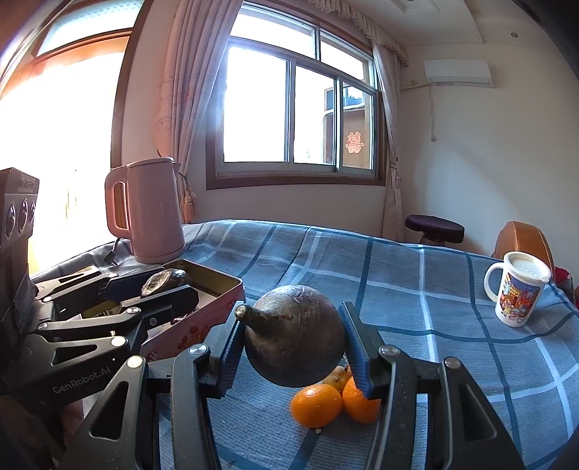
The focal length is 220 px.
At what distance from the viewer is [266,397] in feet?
0.532

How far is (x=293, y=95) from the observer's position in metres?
1.337

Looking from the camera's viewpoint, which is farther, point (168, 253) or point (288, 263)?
point (168, 253)

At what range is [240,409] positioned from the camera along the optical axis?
0.147 m

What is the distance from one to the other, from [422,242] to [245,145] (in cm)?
171.8

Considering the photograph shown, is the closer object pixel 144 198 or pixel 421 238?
pixel 144 198

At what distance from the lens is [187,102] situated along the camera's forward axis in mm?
828

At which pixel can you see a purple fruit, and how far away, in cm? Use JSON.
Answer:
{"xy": [295, 336], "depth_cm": 8.1}

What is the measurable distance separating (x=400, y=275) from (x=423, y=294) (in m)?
0.053

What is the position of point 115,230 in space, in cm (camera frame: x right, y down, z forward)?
(-40.7, -4.2, 39.3)

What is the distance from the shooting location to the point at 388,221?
228.1 centimetres

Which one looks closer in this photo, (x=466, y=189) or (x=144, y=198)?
(x=144, y=198)

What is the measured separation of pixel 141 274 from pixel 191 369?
0.371ft

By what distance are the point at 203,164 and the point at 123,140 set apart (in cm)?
48.9

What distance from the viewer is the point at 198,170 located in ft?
3.581

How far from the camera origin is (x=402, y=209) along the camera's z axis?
2.378 m

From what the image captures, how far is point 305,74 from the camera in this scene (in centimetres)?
136.8

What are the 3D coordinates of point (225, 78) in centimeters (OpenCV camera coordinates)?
(-39.8, -101.7, 98.6)
